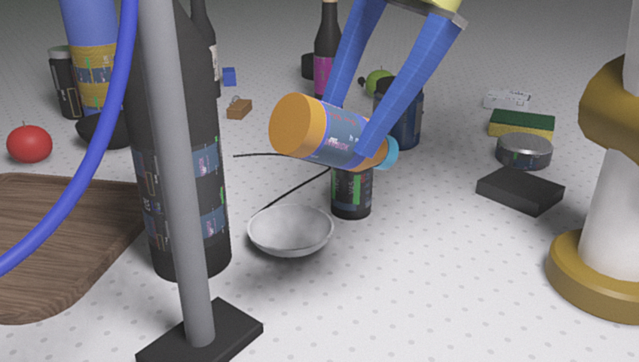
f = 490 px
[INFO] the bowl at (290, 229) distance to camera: 61.0 cm
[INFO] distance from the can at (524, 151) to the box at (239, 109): 52.2 cm
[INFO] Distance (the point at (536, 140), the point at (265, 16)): 157.2 cm
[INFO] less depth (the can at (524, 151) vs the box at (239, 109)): The can
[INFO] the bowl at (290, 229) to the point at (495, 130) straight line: 47.2 cm
